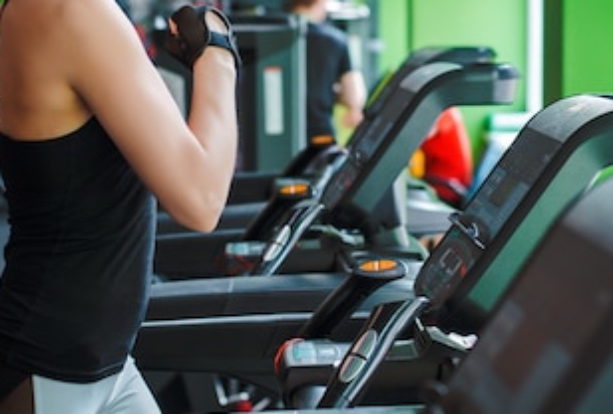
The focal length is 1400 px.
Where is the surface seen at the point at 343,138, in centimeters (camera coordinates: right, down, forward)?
(22, -41, 836)

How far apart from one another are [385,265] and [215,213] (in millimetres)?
714

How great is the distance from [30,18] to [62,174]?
0.21 m

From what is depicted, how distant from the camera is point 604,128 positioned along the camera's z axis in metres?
1.89

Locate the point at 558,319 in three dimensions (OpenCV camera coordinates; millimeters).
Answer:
(194, 87, 1098)

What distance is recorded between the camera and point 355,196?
10.4 ft

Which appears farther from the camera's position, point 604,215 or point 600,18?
point 600,18

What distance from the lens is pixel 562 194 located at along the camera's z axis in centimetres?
195

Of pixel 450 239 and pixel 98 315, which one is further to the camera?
pixel 450 239

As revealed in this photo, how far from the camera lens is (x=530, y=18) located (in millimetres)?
7863

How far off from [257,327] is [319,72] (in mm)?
3311

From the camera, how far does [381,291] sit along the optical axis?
9.49 feet

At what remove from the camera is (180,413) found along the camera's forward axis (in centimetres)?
372

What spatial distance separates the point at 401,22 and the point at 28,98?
26.4ft

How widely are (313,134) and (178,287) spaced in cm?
295

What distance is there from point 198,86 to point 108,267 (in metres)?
0.27

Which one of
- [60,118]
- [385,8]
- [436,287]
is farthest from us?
[385,8]

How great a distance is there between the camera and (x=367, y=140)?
319 cm

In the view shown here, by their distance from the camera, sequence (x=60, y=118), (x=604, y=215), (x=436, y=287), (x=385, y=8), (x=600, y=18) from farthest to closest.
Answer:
(x=385, y=8) > (x=600, y=18) > (x=436, y=287) > (x=60, y=118) > (x=604, y=215)

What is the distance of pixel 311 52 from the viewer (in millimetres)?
6024

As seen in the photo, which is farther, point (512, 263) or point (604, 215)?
point (512, 263)

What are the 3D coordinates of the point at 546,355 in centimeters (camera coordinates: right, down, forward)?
(18, 11, 108)

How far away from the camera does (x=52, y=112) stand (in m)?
1.81
